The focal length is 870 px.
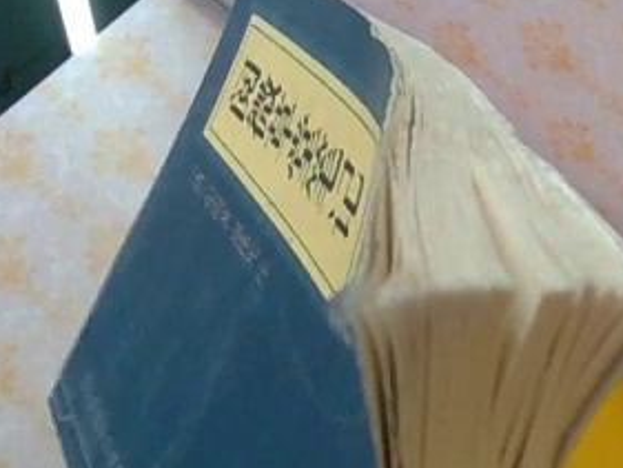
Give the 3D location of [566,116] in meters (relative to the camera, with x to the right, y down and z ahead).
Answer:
(0.203, -0.094, 0.678)

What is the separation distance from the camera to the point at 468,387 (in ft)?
0.193

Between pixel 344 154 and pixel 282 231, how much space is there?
0.073 ft

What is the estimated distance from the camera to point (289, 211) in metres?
0.167

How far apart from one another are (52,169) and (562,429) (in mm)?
792

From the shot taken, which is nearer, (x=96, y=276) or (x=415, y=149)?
(x=415, y=149)

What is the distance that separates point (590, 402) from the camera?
62 mm

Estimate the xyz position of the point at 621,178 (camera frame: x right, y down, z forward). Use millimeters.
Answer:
(253, -46, 684)

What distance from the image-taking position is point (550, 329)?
0.059 metres

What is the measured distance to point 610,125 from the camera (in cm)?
65.0

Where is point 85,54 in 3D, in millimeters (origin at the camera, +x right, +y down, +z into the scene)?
(-202, -162, 853)

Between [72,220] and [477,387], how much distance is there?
0.771 metres

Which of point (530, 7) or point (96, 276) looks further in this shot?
point (96, 276)

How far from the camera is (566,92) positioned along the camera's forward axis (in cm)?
65.9

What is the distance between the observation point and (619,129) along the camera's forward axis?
2.111ft

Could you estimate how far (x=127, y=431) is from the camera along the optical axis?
0.206 metres

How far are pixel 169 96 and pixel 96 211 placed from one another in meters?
0.130

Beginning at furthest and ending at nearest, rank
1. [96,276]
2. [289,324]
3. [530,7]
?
[96,276] > [530,7] > [289,324]

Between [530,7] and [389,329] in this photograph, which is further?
[530,7]

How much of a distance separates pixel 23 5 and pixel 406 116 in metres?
3.428

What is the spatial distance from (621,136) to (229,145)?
52.5 cm

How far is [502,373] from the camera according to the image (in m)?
0.059

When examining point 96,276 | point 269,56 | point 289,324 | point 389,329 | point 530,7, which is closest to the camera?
point 389,329
